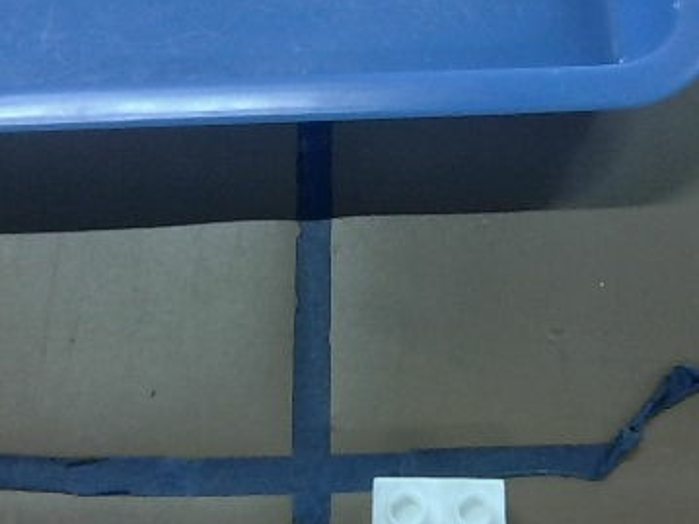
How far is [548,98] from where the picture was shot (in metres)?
0.238

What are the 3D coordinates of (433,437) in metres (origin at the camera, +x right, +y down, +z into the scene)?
(0.022, 0.047, 0.239)

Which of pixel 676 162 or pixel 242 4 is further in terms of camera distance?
pixel 242 4

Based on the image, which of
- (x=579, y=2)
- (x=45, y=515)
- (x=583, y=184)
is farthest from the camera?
(x=579, y=2)

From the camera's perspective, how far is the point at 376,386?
24.5 centimetres

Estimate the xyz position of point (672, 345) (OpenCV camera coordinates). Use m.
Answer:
(0.090, 0.023, 0.245)

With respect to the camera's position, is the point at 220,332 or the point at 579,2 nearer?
the point at 220,332

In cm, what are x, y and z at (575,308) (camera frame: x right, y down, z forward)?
(6.4, 1.3, 25.0)

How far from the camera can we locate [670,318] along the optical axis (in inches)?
9.75

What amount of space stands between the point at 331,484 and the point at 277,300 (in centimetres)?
5.3

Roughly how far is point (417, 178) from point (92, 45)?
110mm

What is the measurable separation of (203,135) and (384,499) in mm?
125

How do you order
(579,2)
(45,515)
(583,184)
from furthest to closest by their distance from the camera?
(579,2) > (583,184) > (45,515)

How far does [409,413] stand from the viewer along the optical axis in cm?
24.2

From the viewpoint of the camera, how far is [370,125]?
0.902 feet

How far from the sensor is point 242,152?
0.273 meters

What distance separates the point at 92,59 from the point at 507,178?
0.436 feet

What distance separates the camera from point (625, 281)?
253 millimetres

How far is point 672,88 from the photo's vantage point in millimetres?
237

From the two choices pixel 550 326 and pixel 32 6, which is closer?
pixel 550 326

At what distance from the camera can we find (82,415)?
0.809 ft

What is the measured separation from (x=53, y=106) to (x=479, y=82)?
112 millimetres

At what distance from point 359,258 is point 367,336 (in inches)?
0.92
